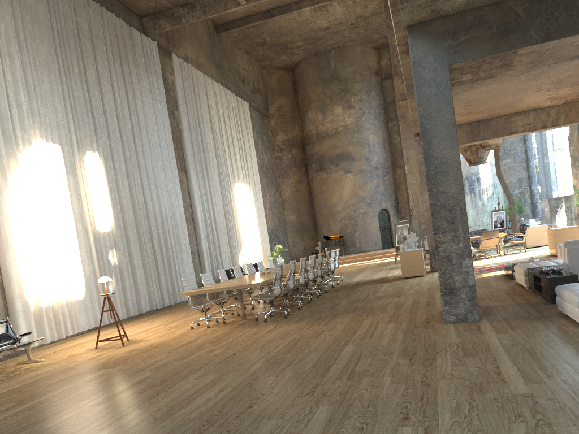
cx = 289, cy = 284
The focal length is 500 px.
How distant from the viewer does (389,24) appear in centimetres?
2012

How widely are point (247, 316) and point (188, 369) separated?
4352 mm

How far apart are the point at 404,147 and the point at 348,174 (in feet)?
24.0

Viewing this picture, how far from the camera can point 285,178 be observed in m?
29.0

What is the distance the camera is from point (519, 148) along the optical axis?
1881 centimetres

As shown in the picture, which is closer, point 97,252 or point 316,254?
point 97,252

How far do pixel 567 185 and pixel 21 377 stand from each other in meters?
30.5

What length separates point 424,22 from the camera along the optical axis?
623 cm

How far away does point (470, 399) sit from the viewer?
12.2 ft

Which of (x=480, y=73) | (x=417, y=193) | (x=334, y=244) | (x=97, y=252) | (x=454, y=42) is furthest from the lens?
(x=334, y=244)

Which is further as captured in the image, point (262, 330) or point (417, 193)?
point (417, 193)

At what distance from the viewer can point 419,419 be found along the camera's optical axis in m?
3.47

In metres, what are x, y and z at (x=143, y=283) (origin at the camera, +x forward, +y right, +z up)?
(14.08, -4.13, 0.02)

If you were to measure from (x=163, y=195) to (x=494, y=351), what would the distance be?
1287cm

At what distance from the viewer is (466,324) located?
6352 millimetres

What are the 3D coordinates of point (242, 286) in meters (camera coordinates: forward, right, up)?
(8.94, -0.85, -0.04)

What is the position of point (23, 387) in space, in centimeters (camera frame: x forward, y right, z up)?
(662, -354, -138)

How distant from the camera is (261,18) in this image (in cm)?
2164

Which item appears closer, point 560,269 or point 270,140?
point 560,269

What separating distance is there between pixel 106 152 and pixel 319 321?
27.3ft

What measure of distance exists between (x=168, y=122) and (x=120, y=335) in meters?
10.1

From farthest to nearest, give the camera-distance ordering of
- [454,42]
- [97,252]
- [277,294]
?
[97,252] → [277,294] → [454,42]

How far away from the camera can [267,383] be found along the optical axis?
4.99 m
